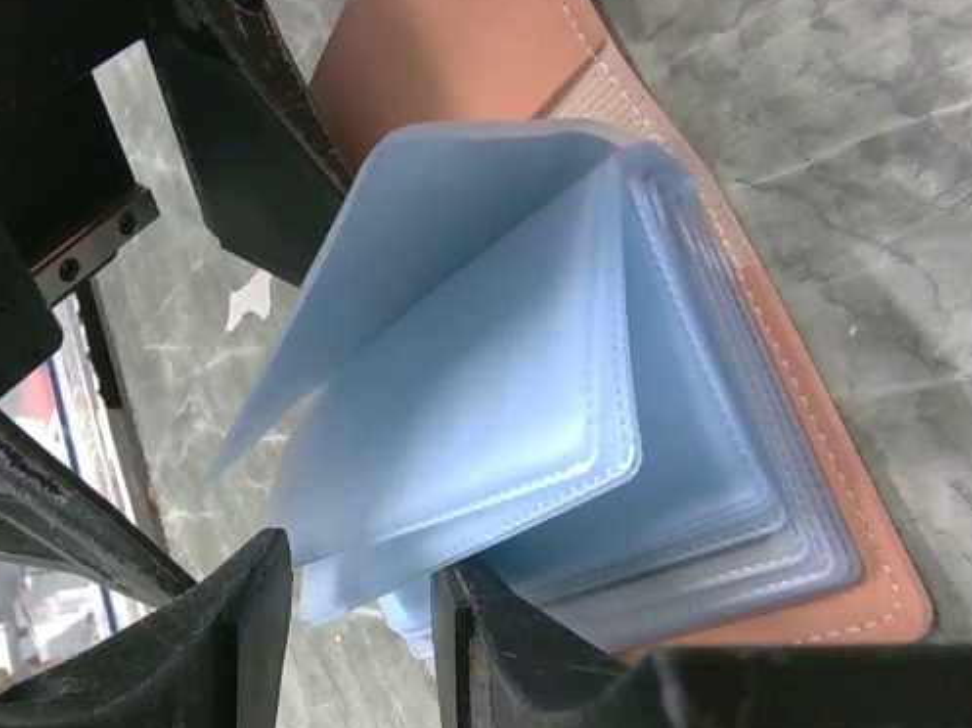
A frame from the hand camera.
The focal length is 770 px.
Prompt: How far does the TCP still need to travel forward to reach the level of the brown cover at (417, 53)?
Response: Approx. 3.6 inches.

Prompt: Estimate the left/right move needed to align the gripper with the brown cover.
Response: Around 0.3 inches right.

